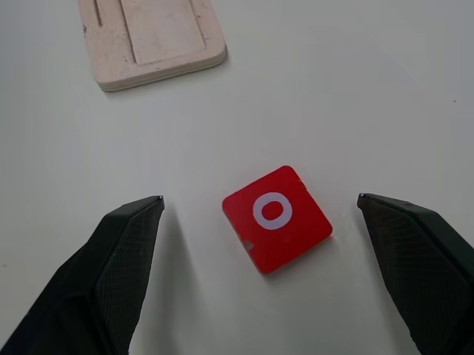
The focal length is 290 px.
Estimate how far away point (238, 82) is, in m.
0.142
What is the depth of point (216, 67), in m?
0.144
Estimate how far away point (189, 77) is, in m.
0.142
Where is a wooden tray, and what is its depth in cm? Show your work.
Location: (142, 42)
Edge pixels: (87, 47), (215, 17)
Apparent size = √((215 - 87)² + (47 - 17)²) = 131 px
True size ≈ 6.4 cm
Distance from the camera = focal length · true size / apparent size = 290 · 6.4 / 131 = 14.2 cm
